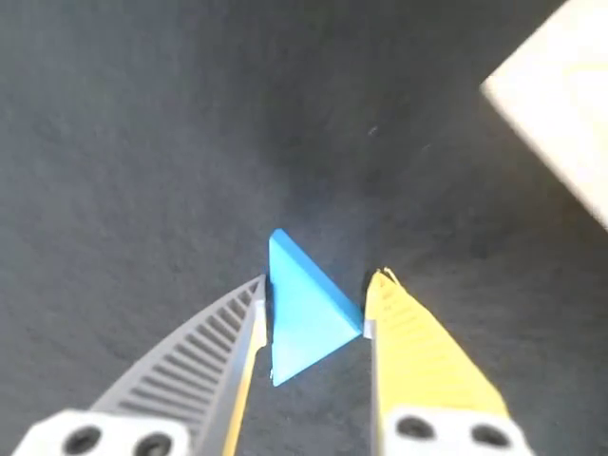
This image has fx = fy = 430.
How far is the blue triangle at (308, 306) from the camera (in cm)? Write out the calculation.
True size ≈ 3.0 cm
Opposite edges: (274, 307), (356, 305)
Size in pixels = √((356 − 274)² + (307 − 305)²) = 82 px
Distance from the camera = focal length × true size ÷ size in pixels = 430 × 3.0 ÷ 82 = 15.7 cm
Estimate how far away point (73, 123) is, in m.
0.143
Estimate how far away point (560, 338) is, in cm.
16.5
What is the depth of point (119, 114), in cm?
14.1
